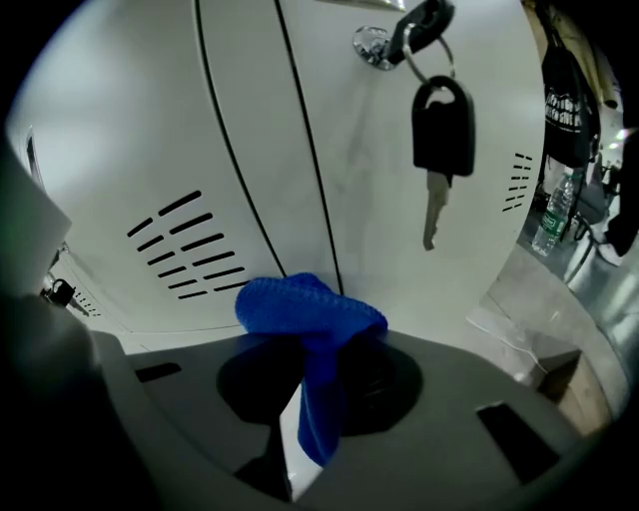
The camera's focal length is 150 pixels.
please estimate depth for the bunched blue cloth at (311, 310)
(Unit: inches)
approx. 2.9 inches
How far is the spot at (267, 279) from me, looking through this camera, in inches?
approx. 3.2 inches
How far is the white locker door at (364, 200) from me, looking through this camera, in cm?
approx. 6.7 centimetres
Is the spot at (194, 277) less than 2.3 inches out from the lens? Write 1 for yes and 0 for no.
0
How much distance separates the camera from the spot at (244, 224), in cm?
approx. 6.4 centimetres
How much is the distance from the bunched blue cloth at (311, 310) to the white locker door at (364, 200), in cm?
approx. 6.1 centimetres
